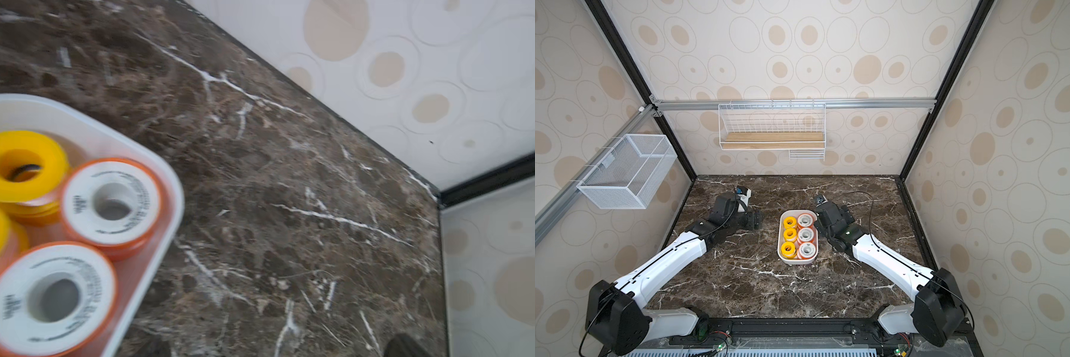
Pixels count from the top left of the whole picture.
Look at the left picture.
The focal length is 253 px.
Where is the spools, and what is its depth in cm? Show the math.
Pixel: (16, 293)
Endpoints: (17, 260), (82, 342)
Apparent span = sqrt((82 - 17)^2 + (342 - 260)^2) = 105 px
Physical span: about 6.9 cm
Depth = focal length * physical span / apparent span = 253 * 6.9 / 105 = 16.6 cm
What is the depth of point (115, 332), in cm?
16.8
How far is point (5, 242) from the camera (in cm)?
16.9
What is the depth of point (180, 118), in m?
0.324
